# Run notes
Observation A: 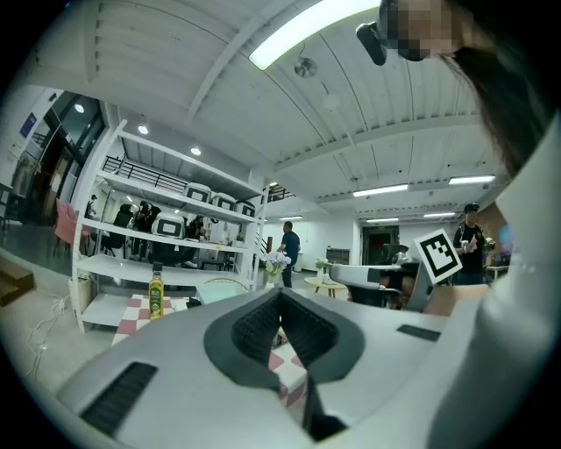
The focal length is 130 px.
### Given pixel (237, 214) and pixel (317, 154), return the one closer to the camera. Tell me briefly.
Pixel (237, 214), by the look of it.

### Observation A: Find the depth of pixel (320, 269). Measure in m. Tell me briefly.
Depth: 1.51 m.

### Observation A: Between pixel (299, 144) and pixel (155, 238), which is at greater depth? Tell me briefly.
It would be pixel (299, 144).

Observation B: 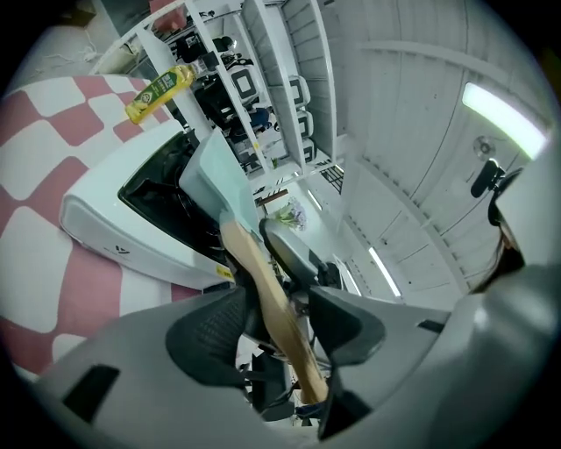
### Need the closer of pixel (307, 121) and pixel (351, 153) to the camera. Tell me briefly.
Pixel (307, 121), it seems.

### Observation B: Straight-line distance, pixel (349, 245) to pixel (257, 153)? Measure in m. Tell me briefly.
Straight line: 4.41 m.

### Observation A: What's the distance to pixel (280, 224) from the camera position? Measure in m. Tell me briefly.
Around 5.66 m.

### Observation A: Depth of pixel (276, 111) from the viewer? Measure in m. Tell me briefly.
Maybe 1.55 m.

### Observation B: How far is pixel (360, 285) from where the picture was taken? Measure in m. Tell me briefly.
Approximately 4.24 m.

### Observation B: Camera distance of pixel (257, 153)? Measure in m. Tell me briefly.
That's 1.16 m.

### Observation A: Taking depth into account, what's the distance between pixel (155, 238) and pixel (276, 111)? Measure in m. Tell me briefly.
About 2.13 m.

